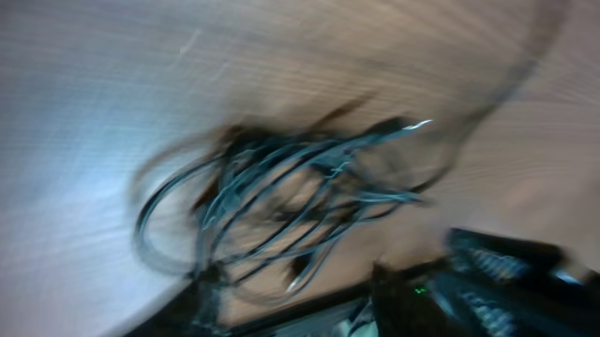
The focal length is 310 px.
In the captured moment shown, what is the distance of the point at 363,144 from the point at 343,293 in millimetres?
250

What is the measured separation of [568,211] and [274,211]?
2.700 ft

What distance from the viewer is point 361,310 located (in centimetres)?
41.6

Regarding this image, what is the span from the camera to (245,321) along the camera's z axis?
0.328 metres

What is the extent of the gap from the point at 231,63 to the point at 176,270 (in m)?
0.160

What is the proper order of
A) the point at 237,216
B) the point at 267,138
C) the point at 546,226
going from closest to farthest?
1. the point at 267,138
2. the point at 237,216
3. the point at 546,226

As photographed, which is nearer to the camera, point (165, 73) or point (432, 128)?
point (165, 73)

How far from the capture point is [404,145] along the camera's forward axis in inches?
10.03

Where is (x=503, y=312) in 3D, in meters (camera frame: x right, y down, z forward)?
(0.113, 0.080, 0.168)

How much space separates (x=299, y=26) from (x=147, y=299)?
8.78 inches

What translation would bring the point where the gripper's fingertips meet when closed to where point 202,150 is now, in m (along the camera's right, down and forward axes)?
(-0.055, -0.044, 0.075)

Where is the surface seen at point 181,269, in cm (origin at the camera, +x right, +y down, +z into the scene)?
(-9.0, 7.5, 22.8)

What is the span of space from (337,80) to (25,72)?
5.68 inches

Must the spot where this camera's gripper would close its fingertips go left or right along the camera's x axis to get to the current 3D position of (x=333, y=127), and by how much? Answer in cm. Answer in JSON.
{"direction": "right", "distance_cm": 2.3}

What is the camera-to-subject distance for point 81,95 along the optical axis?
0.127 meters

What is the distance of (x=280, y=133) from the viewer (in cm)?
18.8

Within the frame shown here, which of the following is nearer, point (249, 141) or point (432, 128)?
point (249, 141)

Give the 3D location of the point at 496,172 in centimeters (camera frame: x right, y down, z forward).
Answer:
(24.4, 0.5, 37.8)

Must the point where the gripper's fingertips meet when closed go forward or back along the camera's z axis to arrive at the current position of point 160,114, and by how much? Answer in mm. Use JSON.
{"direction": "forward", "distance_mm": 53}

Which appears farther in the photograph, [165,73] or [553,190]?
[553,190]

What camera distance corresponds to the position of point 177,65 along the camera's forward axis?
0.137m

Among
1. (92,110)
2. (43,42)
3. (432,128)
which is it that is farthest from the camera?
(432,128)

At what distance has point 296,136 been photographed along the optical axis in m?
0.195

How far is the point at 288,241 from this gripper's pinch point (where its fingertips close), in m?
0.177

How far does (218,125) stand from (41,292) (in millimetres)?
152

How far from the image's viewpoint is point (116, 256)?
192mm

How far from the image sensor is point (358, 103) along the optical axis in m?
0.201
